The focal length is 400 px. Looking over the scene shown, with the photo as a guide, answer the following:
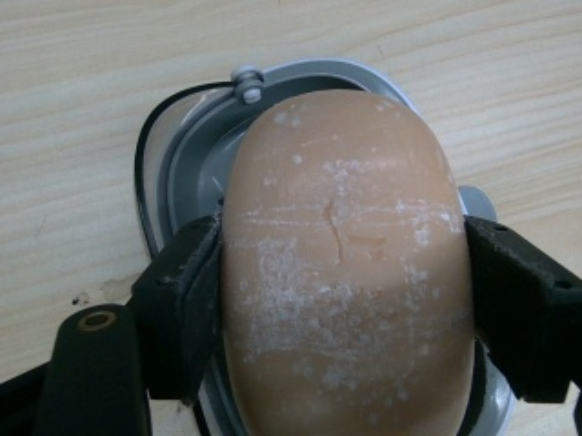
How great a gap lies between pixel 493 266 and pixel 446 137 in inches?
4.26

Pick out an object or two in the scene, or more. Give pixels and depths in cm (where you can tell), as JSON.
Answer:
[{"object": "grey soap dish", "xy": [184, 155]}, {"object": "tan soap bar", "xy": [344, 264], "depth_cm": 7.6}]

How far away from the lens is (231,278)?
0.266 ft

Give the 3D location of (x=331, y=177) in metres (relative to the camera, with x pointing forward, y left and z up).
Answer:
(0.081, -0.009, 0.008)

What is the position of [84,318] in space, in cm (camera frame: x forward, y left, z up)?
(6.8, 3.5, -1.7)

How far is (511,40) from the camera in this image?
18.5cm

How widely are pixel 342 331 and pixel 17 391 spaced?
2.13 inches

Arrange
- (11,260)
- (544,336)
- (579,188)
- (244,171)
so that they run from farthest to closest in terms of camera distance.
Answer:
(579,188), (11,260), (244,171), (544,336)

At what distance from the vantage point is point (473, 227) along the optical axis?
0.284ft

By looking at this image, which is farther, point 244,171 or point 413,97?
point 413,97

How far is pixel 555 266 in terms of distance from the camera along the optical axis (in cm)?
7.1

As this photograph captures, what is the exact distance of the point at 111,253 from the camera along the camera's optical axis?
0.501 ft

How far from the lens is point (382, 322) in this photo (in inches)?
2.88

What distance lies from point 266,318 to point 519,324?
0.047 m

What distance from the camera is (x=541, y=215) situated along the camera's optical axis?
6.63 inches

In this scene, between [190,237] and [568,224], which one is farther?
[568,224]

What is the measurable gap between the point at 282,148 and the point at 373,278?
3.4 centimetres

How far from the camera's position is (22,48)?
167mm
